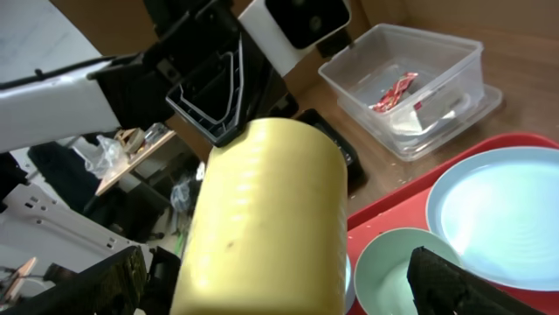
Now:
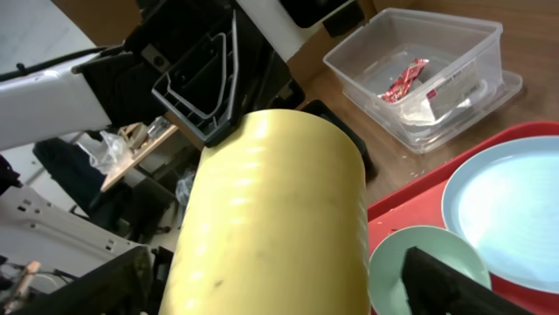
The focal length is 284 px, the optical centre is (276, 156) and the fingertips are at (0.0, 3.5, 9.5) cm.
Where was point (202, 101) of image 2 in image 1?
[211, 109]
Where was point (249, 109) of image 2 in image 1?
[252, 117]
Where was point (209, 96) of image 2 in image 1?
[218, 105]
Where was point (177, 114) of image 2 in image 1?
[190, 119]
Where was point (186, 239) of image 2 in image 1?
[201, 216]
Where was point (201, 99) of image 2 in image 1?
[210, 107]
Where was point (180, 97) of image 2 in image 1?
[192, 105]
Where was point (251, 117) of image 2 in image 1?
[253, 124]
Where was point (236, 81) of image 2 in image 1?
[242, 93]
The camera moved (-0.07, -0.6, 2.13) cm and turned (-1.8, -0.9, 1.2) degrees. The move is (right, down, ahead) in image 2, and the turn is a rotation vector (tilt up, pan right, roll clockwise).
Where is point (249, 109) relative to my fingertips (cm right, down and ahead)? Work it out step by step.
Match in image 1: (252, 117)
Lens distortion: small
With the camera's turn undone = (252, 117) rotated by (1.8, 0.9, -1.2) degrees = (255, 108)
Disparity in x = 255 − 249 = 6 px, too small to triangulate
Depth ≈ 11.7 cm
Right of the camera = (x − centre x) × depth ÷ focal length = (249 − 276) × 11.7 ÷ 284 = -1.1 cm
Down from the camera = (y − centre y) × depth ÷ focal length = (109 − 156) × 11.7 ÷ 284 = -1.9 cm
Offset = (right, down, depth) − fingertips = (-1.1, -1.9, 11.7) − (0.0, 3.5, 9.5) = (-1.1, -5.4, 2.2) cm
Between the fingers? no
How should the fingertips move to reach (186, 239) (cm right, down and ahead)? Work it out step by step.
Match in image 1: (201, 216)
Lens distortion: small
With the camera's turn undone = (201, 216) rotated by (1.8, 0.9, -1.2) degrees = (207, 208)
Disparity in y = 208 − 239 = -31 px
Pixels from centre = 208 − 156 = 52 px
Depth = (focal length × move down − pixels from centre × move ahead) ÷ disparity = (284 × (-0.6) − 52 × 2.13) ÷ (-31) = (-170.4 − 110.76) ÷ (-31) = -281.16 ÷ (-31) = 9.1 cm
Right of the camera = (x − centre x) × depth ÷ focal length = (186 − 276) × 9.1 ÷ 284 = -2.9 cm
Down from the camera = (y − centre y) × depth ÷ focal length = (239 − 156) × 9.1 ÷ 284 = 2.7 cm
Offset = (right, down, depth) − fingertips = (-2.9, 2.7, 9.1) − (0.0, 3.5, 9.5) = (-2.9, -0.8, -0.4) cm
Between the fingers? maybe
